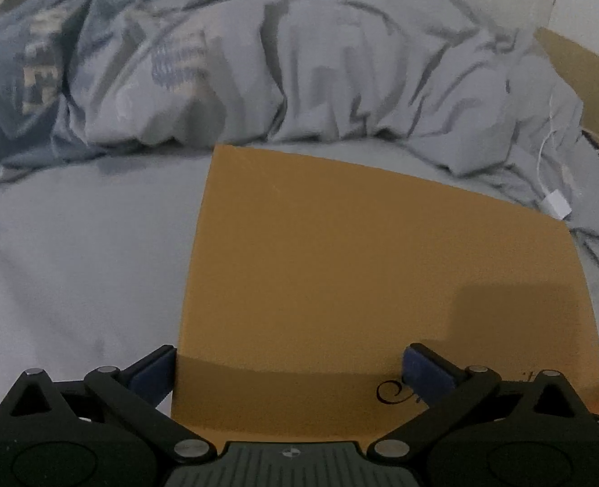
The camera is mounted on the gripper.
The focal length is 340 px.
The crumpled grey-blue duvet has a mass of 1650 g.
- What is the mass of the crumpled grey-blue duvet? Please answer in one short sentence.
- The duvet has a mass of 1650 g.
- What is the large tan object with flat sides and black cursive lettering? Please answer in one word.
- Box
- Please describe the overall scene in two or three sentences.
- A large tan cardboard box with black cursive lettering rests on a pale grey sheet in front of a black gripper. Behind it lies a crumpled grey-blue duvet, and a small white object with a thin white cord is visible to the right.
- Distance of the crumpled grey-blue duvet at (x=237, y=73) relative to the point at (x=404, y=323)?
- 39.7 cm
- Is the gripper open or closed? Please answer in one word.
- Open
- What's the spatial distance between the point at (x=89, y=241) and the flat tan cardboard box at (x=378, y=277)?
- 28.5 cm
